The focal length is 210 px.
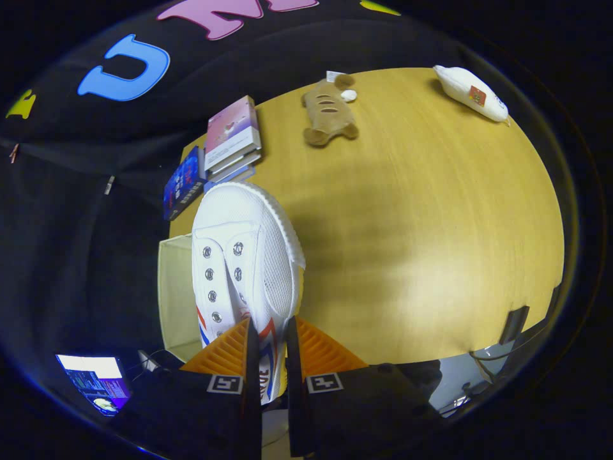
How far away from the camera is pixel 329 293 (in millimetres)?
371

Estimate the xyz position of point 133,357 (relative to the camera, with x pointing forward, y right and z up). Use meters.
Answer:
(0.590, -0.862, -0.765)

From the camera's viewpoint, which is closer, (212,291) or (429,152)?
(212,291)

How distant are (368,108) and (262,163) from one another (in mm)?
316

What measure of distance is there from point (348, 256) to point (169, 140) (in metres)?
0.962

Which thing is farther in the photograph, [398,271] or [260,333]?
[398,271]

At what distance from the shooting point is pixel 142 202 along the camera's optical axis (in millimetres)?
854

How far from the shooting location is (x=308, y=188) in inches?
17.21

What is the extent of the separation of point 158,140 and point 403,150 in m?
0.991

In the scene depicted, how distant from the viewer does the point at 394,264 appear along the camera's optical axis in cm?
33.0

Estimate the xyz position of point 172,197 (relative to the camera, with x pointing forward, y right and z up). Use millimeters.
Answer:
(606, -456, 137)

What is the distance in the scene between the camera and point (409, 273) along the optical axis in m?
0.315

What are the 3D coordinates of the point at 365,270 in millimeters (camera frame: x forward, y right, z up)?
(351, 105, -79)

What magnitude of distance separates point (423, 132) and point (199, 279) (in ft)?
1.532

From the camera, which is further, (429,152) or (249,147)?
(249,147)

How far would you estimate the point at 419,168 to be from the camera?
0.334 m

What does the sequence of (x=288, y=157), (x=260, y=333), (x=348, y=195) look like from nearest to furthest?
(x=260, y=333)
(x=348, y=195)
(x=288, y=157)

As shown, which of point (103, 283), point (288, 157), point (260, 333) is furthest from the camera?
point (103, 283)

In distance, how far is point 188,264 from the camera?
422 millimetres

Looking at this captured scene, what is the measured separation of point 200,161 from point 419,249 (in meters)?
0.624

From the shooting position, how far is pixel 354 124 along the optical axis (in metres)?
0.380

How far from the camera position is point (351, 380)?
0.201 feet

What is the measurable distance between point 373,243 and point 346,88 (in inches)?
17.37
